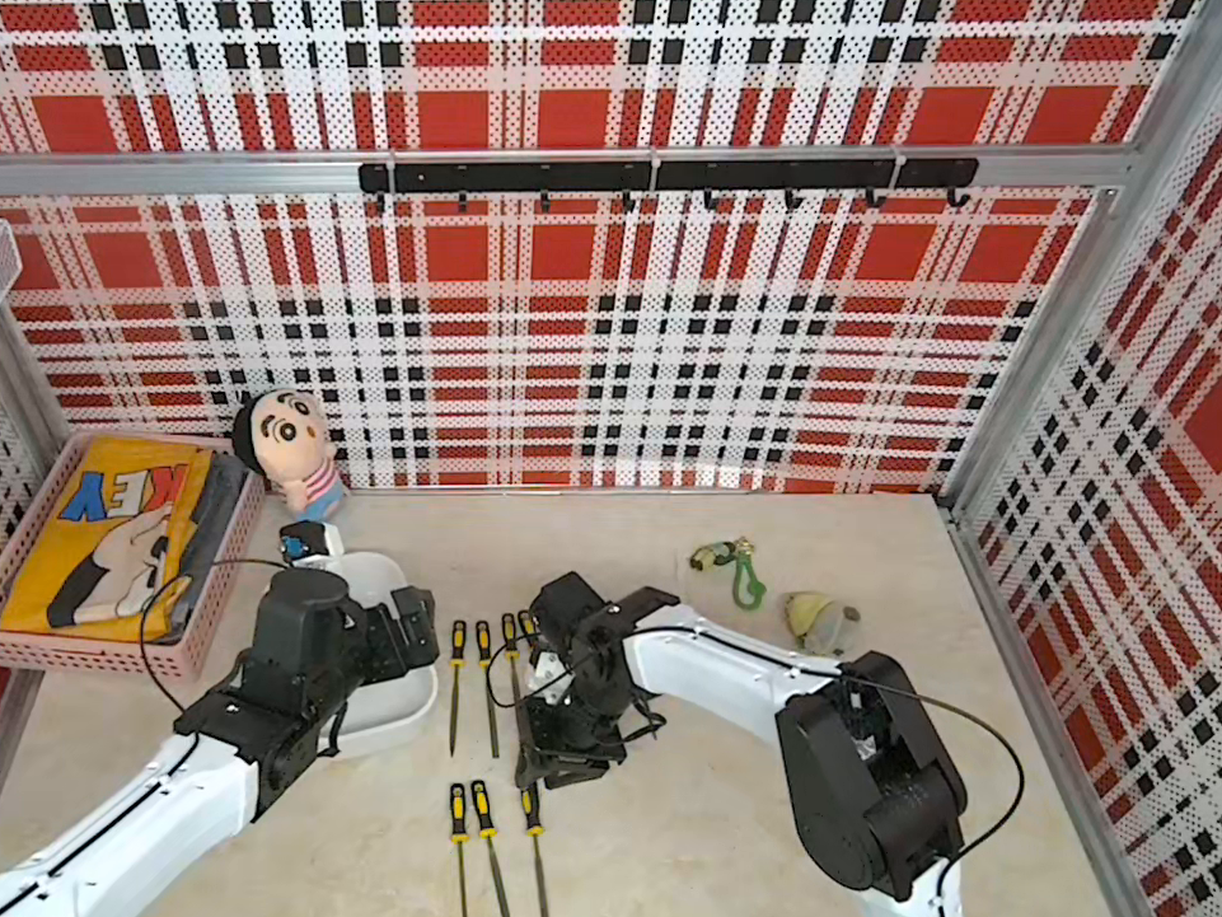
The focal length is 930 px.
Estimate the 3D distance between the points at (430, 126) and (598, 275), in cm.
24.8
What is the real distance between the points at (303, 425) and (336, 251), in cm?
21.3
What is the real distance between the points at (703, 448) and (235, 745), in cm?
84.9
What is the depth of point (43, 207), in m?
0.963
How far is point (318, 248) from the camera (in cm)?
101.1
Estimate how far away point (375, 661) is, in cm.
77.4
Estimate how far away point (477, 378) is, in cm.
116.6
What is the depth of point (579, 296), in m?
1.068
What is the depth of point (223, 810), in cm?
57.1
